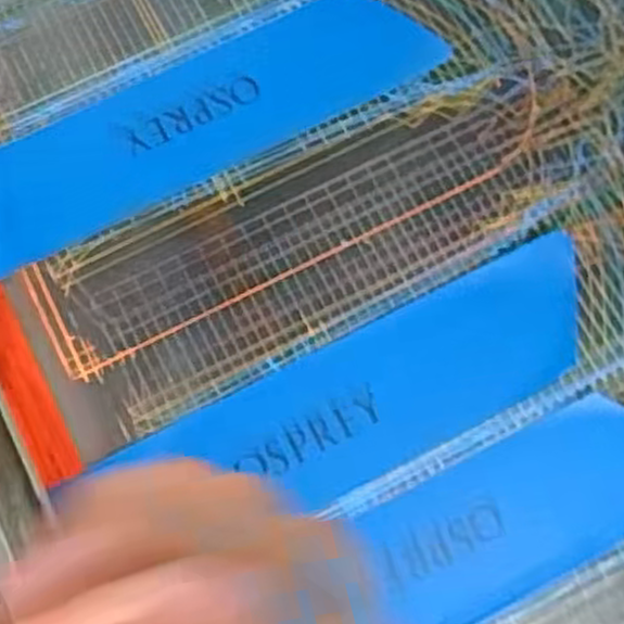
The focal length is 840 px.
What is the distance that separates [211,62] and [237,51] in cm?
2.6

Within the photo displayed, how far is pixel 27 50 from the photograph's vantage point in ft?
2.266

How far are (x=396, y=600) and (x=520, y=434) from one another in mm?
161

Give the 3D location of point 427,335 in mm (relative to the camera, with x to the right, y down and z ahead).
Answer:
(88, 16, 722)

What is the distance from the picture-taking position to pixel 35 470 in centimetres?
64.5

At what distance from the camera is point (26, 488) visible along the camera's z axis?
64.0cm

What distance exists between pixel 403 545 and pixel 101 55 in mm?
471

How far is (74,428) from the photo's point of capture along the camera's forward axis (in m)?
0.658

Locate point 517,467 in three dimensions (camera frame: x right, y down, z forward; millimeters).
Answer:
(153, 116, 726)

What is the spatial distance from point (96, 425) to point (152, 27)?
13.76 inches

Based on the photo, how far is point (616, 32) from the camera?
79.8 cm

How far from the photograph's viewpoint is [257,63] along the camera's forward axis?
2.388 feet

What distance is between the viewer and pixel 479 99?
76.5 centimetres

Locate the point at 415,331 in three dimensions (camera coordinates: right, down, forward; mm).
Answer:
(78, 12, 720)

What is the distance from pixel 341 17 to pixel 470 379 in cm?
33.3

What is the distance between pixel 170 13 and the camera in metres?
0.719

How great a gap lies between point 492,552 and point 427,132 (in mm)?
340

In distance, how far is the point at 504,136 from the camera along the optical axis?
0.764m
